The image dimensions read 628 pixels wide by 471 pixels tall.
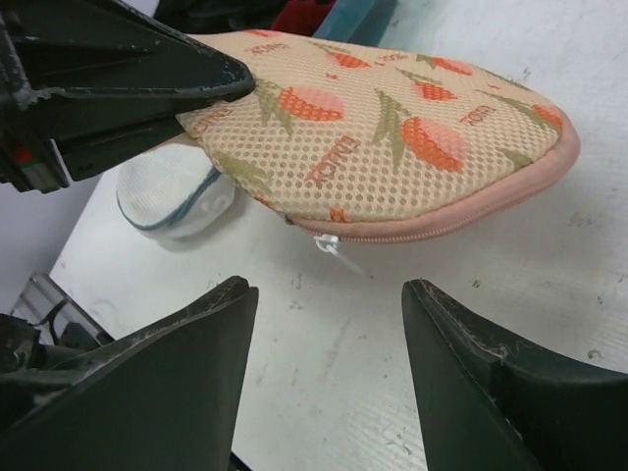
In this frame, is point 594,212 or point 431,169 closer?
point 431,169

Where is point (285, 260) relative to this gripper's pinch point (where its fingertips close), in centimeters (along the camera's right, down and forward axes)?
(-3.0, 0.5, 24.1)

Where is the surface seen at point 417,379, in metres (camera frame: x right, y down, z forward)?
(0.031, 0.042, 0.124)

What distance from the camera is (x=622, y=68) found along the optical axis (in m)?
0.272

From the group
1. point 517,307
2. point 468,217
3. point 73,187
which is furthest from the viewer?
point 73,187

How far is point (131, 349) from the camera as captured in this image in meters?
0.084

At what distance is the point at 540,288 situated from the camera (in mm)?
255

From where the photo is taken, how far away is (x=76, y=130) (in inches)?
5.79

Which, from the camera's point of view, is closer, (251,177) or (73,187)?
(251,177)

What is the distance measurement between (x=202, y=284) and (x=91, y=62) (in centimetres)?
31.8

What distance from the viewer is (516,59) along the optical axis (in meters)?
0.322

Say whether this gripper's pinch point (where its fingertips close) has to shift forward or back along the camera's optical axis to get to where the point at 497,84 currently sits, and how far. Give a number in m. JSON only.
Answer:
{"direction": "forward", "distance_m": 0.039}

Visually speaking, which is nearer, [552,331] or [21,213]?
[552,331]

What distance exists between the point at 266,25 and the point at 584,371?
399 mm

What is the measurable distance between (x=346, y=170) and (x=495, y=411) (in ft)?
0.299

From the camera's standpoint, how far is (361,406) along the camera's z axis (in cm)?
29.6

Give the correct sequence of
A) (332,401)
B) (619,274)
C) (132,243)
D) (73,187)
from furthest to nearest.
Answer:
(73,187) > (132,243) > (332,401) > (619,274)

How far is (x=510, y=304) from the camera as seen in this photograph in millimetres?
261

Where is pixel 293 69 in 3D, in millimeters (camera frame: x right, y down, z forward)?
(-8, -71, 182)

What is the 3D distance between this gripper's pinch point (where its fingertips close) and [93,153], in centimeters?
10.2

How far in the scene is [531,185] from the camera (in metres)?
0.141

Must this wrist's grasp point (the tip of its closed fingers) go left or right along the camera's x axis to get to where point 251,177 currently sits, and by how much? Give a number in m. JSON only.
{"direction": "left", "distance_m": 0.026}

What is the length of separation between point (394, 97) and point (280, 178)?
61 millimetres

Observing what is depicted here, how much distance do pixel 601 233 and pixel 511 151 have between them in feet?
0.488

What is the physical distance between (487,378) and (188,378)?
5.7 centimetres

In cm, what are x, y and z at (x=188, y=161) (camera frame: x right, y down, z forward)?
(-13.5, -8.0, 47.0)

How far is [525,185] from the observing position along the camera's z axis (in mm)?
140
